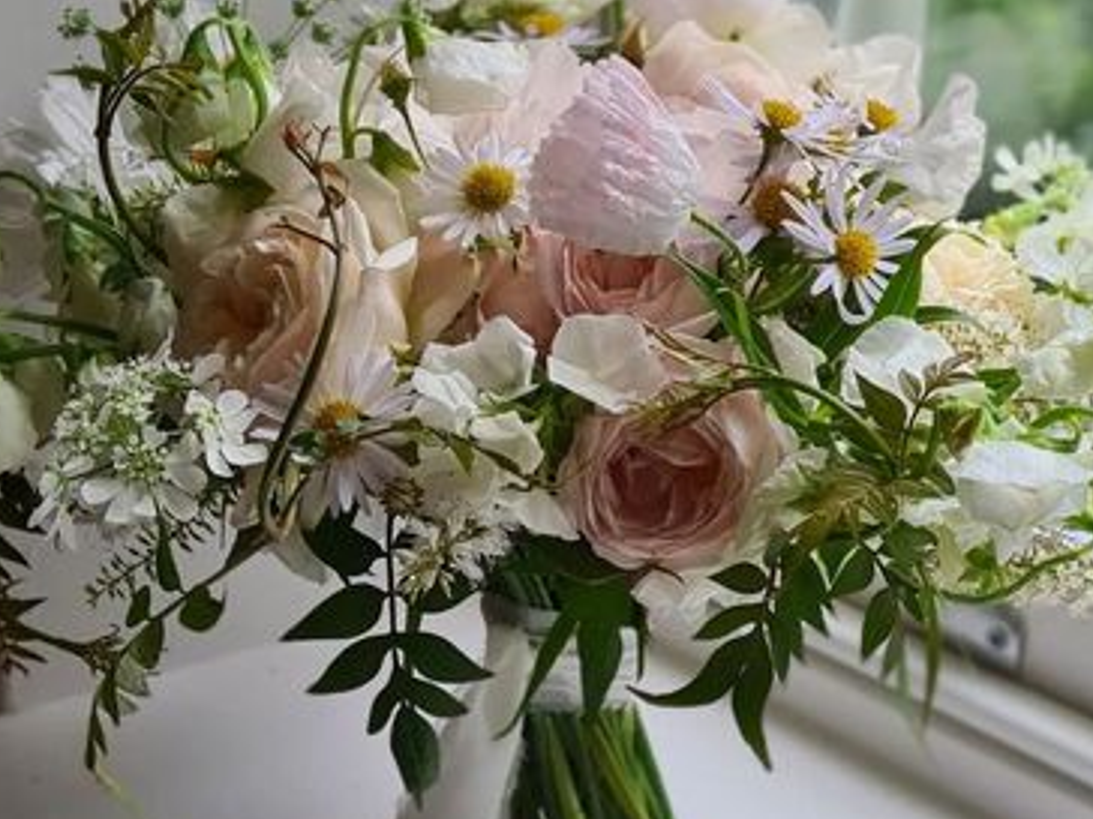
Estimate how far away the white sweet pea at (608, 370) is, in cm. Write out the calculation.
Opposite edges: (547, 371), (667, 371)
Physical size ≈ 3.9 cm
Apparent size = 667 − 547 = 120 px
Focal length ≈ 2130 px
Depth = focal length × physical size / apparent size = 2130 × 3.9 / 120 = 69.2 cm
